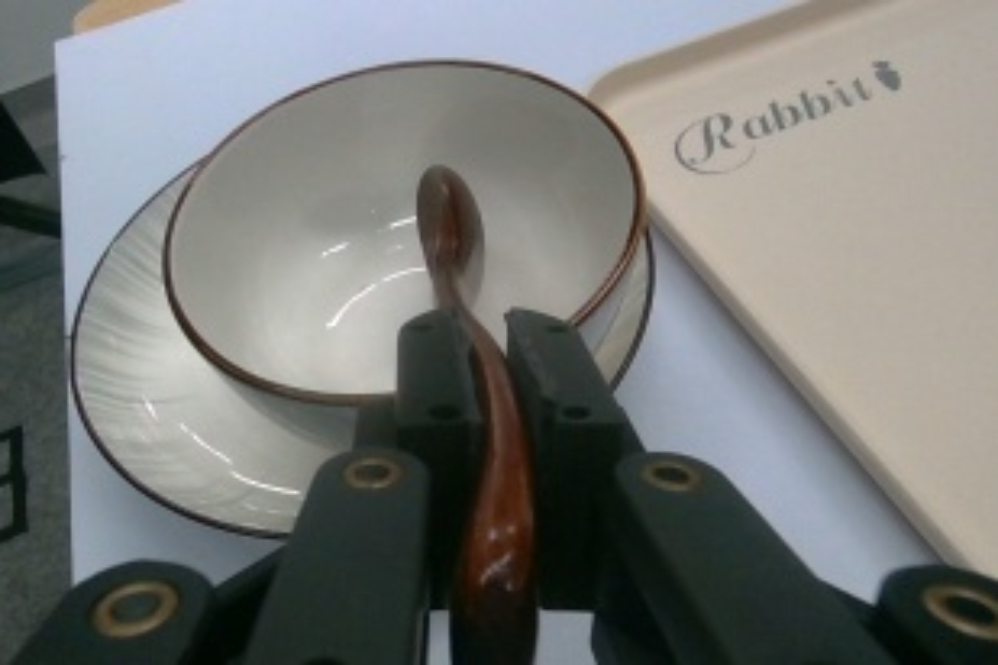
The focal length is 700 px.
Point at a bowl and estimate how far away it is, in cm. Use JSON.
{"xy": [295, 266], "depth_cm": 21.6}
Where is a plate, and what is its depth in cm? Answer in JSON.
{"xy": [214, 443], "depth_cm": 20.7}
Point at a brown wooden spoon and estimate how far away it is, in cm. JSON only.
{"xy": [495, 563], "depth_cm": 7.9}
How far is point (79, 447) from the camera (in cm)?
23.1
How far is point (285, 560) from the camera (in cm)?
6.4
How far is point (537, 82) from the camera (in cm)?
18.8
